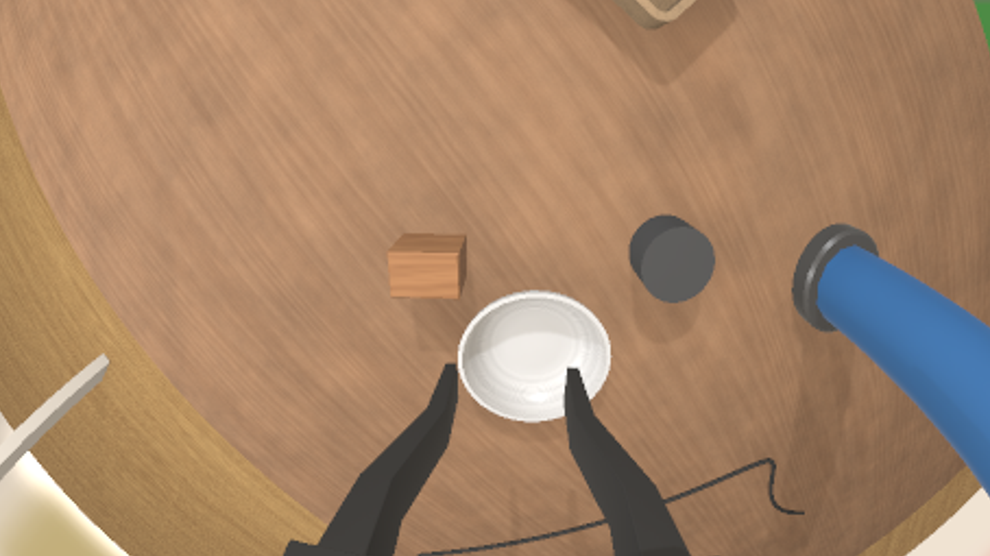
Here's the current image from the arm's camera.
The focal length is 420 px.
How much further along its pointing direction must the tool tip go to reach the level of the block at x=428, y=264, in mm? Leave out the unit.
89
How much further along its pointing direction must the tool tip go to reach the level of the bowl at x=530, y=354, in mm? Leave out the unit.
128
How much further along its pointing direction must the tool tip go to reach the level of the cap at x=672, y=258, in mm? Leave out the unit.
100
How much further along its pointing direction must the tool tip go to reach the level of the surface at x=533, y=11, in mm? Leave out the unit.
127
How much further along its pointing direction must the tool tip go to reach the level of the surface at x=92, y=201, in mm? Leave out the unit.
123
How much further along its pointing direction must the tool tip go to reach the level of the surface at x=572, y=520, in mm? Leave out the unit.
138
